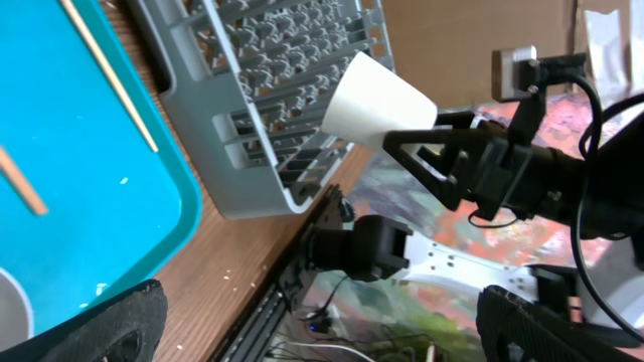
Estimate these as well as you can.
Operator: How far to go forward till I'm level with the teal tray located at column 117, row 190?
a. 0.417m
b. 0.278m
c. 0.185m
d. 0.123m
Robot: c
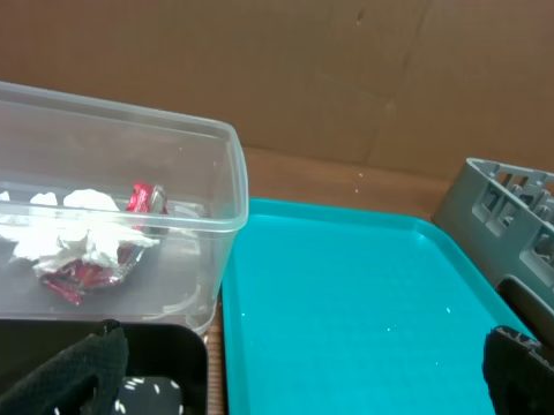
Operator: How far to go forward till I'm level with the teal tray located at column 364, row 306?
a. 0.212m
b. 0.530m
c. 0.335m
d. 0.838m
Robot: a
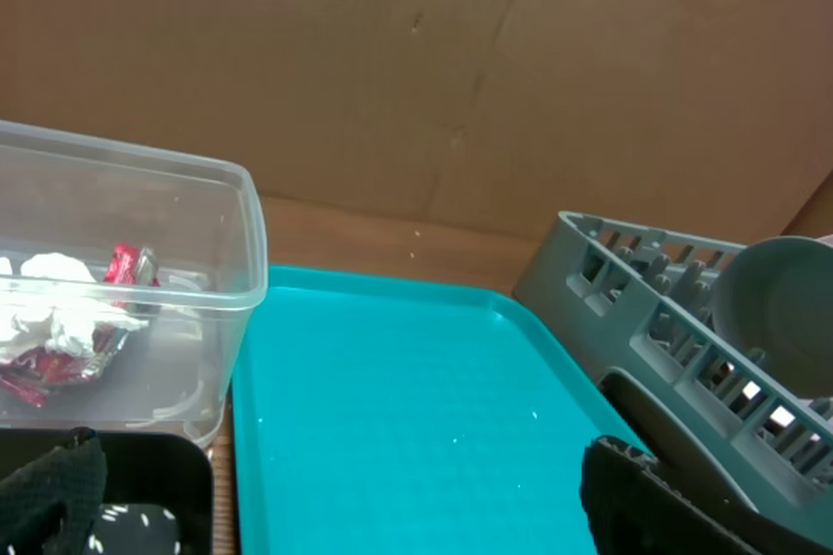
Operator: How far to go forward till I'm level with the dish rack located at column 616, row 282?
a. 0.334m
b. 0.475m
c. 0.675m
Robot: a
